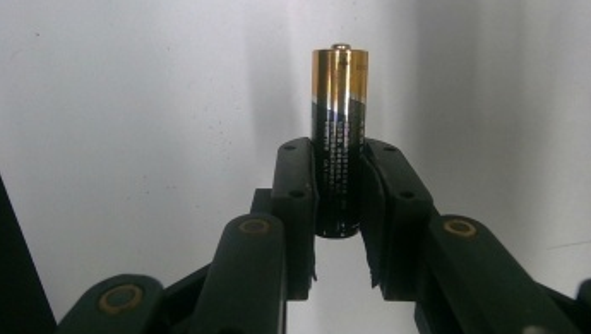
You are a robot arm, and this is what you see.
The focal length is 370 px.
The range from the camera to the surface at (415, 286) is 8 centimeters.
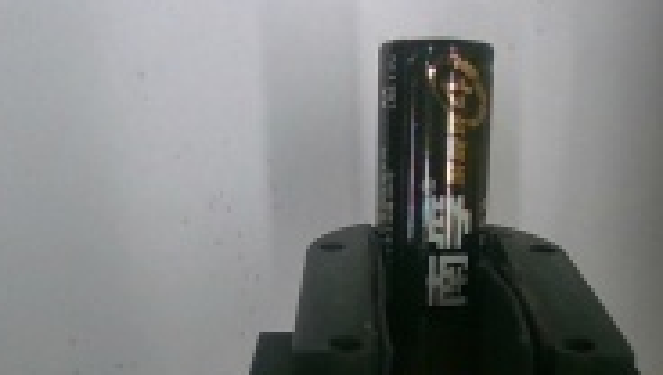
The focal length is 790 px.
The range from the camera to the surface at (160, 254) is 14 centimeters.
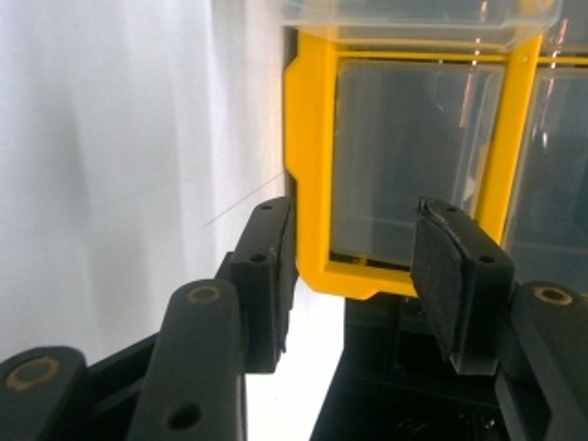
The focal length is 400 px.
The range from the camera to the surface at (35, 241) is 9 centimeters.
